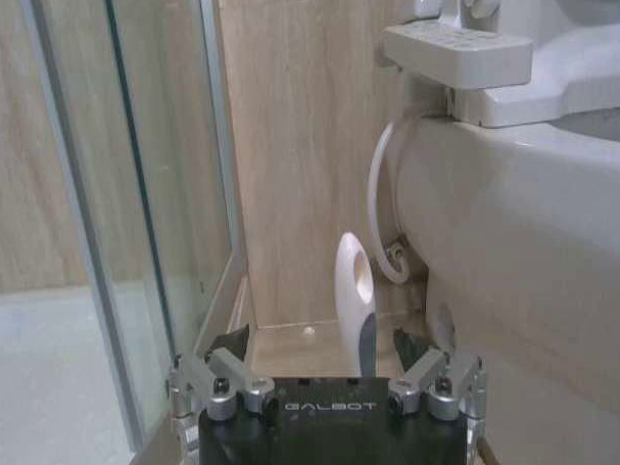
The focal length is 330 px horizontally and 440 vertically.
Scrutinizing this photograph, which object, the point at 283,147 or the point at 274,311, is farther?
the point at 274,311

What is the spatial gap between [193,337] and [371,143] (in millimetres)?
493

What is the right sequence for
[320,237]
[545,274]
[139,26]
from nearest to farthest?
1. [545,274]
2. [139,26]
3. [320,237]

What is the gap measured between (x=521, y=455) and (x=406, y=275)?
289 millimetres

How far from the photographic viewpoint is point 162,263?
47.3cm

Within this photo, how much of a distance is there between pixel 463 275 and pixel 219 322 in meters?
0.442

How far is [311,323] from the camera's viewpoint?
0.849 metres

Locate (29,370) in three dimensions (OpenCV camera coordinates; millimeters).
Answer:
(-577, 212, 675)

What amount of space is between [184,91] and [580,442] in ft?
2.272

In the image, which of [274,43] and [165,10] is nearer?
[165,10]

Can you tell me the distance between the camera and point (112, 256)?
0.361 metres

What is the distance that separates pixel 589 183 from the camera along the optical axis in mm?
277

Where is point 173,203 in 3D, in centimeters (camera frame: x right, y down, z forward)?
(-21.3, -3.4, 51.3)

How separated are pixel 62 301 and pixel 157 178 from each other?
1.802 ft

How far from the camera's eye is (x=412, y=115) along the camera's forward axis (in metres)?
0.543

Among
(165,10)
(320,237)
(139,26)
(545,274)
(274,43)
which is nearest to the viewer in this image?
(545,274)

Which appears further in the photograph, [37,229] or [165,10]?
[37,229]

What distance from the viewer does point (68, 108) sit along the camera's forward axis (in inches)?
11.69

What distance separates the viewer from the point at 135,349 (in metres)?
0.394

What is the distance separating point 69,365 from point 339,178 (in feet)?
2.139

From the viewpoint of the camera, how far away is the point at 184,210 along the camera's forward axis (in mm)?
570

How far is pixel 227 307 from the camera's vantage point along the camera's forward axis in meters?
0.715

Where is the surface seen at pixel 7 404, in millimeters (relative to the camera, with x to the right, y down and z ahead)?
(-567, 242, 618)
